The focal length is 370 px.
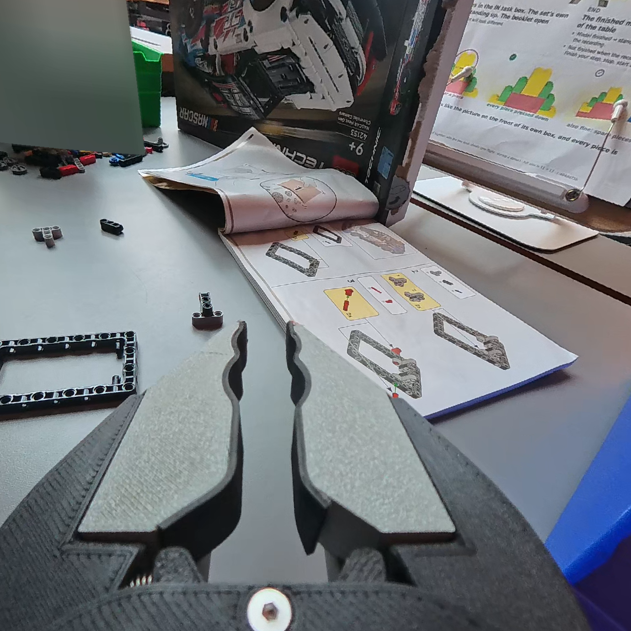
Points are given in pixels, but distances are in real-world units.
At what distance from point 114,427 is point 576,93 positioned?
530 mm

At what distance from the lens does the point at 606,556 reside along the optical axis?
0.108 meters

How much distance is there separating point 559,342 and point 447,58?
0.263 m

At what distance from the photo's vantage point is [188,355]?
9.53 inches

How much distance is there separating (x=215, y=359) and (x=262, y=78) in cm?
53.8

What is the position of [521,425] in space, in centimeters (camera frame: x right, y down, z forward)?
(12.9, 7.4, 24.9)

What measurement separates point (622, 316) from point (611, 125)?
18.4 cm

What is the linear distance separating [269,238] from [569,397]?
0.935ft

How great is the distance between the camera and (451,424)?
239mm

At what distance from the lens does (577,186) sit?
1.388 feet

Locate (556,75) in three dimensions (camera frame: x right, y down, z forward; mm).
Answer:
(240, -240, 451)

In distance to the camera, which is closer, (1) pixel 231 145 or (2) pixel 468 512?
(2) pixel 468 512

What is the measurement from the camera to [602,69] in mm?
433

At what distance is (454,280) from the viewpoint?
1.252ft

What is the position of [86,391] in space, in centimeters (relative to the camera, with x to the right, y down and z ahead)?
(-13.3, 4.4, 19.3)

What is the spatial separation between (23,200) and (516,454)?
50.0 centimetres

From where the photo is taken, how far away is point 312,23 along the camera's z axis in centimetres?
46.5

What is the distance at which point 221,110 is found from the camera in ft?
1.952

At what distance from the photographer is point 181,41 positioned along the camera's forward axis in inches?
23.24
